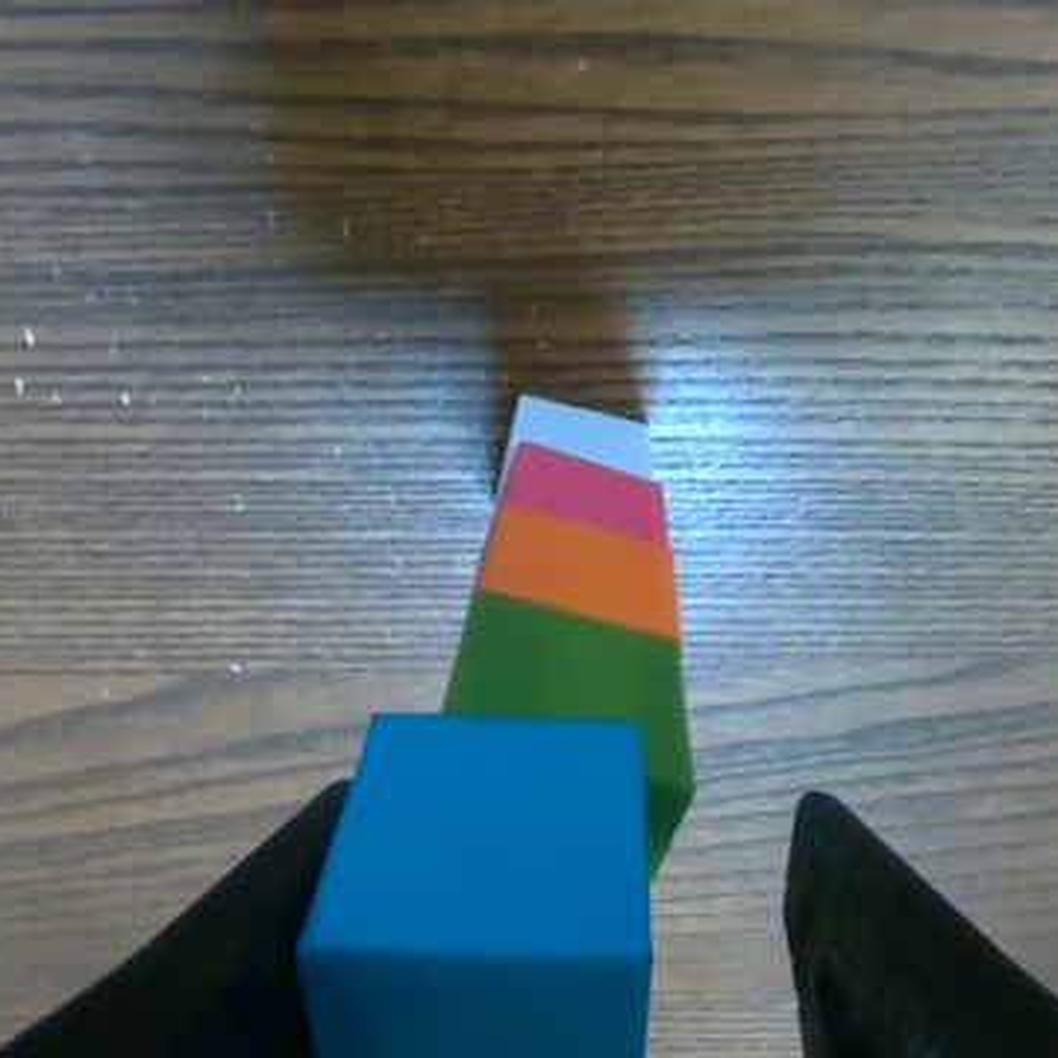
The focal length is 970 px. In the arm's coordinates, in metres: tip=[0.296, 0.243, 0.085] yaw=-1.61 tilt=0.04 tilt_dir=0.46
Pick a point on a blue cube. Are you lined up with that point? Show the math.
Blue cube: pixel (483, 886)
Going straight down, the gripper lands at: (595, 464)
Error right in the image ≈ -0.007 m
Error up in the image ≈ 0.013 m, after correcting for the viewing angle (in raw pixels, the point is below the landing spot)
Image right, in the arm's axes = (cos(yaw), sin(yaw)) = (cos(-1.61), sin(-1.61)) = (-0.039, -0.999)
Image up, in the arm's axes = (-sin(yaw), cos(yaw)) = (0.999, -0.039)
Move = error right × image right + error up × image up = -0.007 × (-0.039, -0.999) + 0.013 × (0.999, -0.039) = (0.013, 0.006) m
New position = tip + move = (0.296, 0.243) + (0.013, 0.006) = (0.309, 0.249) m
Length of the move = √(0.013² + 0.006²) = 0.014 m
Lined up (within 0.02 m)? 0.014 < 0.02, so yes
